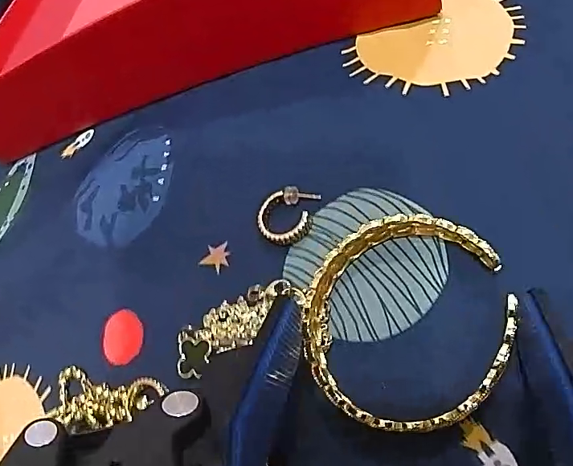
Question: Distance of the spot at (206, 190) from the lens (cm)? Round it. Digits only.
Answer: 18

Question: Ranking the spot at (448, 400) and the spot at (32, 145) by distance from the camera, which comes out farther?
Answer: spot at (32, 145)

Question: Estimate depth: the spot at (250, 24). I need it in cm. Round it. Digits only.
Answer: 18

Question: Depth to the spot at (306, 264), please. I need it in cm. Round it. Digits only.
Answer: 15

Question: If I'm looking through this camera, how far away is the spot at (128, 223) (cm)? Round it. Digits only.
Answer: 18

